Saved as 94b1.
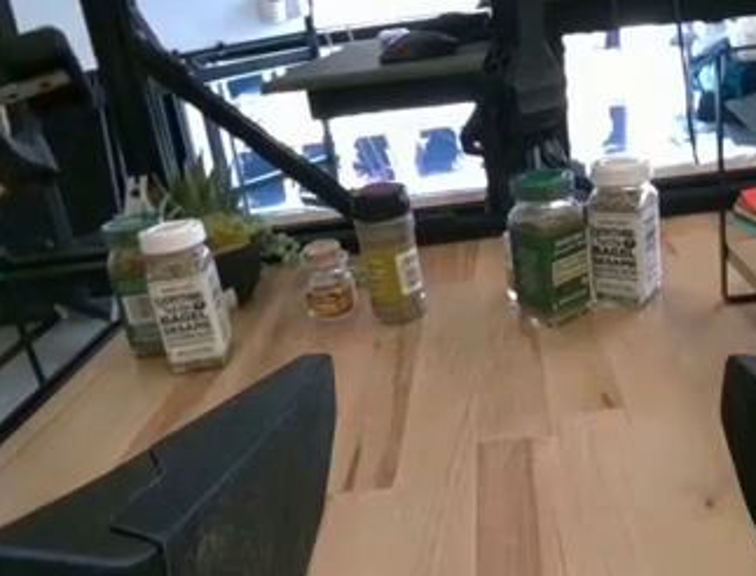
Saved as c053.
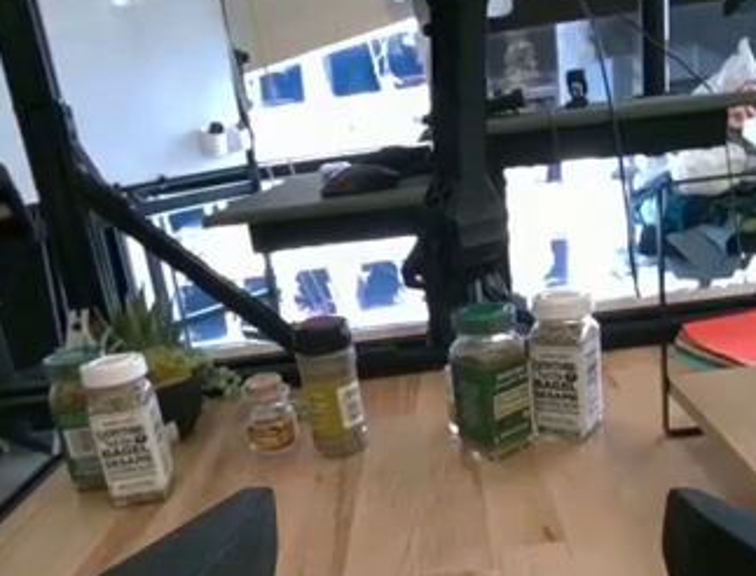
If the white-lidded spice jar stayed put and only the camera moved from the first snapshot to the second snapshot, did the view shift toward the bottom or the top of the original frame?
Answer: the top
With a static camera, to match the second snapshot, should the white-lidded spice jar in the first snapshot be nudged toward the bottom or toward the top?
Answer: toward the bottom
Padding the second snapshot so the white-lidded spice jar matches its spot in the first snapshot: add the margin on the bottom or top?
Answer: bottom
